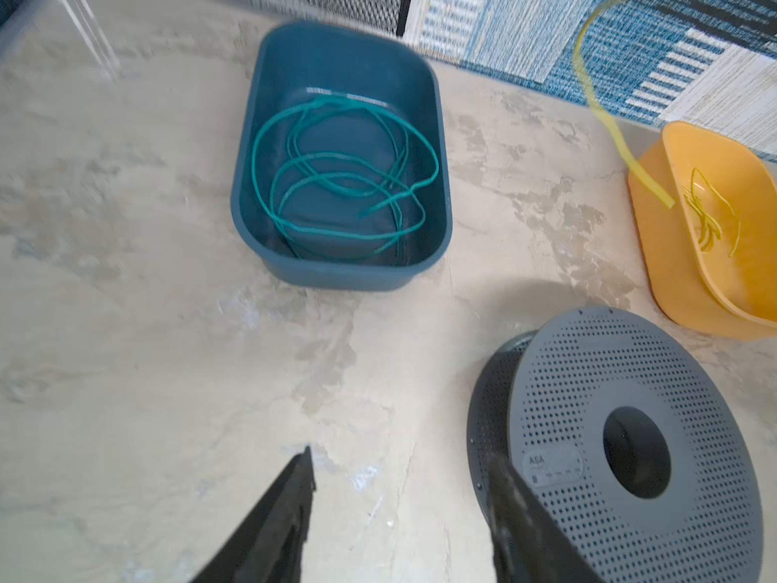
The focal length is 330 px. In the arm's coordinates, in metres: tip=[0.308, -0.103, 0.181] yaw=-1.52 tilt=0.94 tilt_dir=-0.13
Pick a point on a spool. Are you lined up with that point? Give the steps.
Spool: at (663, 368)
Going straight down, the gripper lands at: (340, 467)
Error right in the image ≈ 0.241 m
Error up in the image ≈ 0.063 m
Image right, in the arm's axes = (cos(yaw), sin(yaw)) = (cos(-1.52), sin(-1.52)) = (0.051, -0.999)
Image up, in the arm's axes = (-sin(yaw), cos(yaw)) = (0.999, 0.051)
Move = error right · image right + error up · image up = 0.241 · (0.051, -0.999) + 0.063 · (0.999, 0.051) = (0.075, -0.238) m
Target = tip + move = (0.308, -0.103) + (0.075, -0.238) = (0.383, -0.341) m
Distance to move = √(0.075² + (-0.238)²) = 0.250 m
Lined up (within 0.02 m)? 0.250 ≥ 0.02, so no
